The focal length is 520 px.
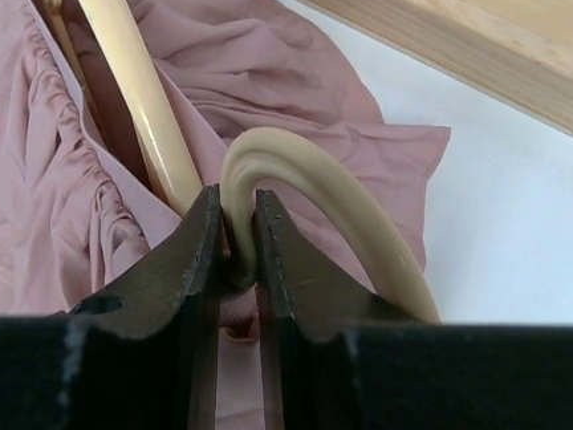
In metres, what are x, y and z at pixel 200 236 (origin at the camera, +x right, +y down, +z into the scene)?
(-0.019, 0.005, 0.117)

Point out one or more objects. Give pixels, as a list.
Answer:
- skirt (23, 173)

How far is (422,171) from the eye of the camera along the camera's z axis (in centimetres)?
33.0

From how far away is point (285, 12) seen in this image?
1.151 ft

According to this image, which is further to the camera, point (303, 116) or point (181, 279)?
point (303, 116)

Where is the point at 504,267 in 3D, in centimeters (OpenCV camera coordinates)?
(13.9, 3.3, 34.1)

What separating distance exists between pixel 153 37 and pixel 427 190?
0.20 metres

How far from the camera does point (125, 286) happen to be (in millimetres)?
86

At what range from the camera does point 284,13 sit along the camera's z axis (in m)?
0.35

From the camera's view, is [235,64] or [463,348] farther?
[235,64]

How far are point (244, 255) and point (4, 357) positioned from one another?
0.10 meters

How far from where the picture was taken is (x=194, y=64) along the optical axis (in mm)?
319

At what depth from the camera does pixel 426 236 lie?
344mm

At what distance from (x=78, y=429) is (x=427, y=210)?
1.069 feet

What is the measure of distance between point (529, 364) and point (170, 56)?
1.006 ft

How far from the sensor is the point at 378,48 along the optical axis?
366 millimetres

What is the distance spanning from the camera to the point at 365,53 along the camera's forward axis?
362mm
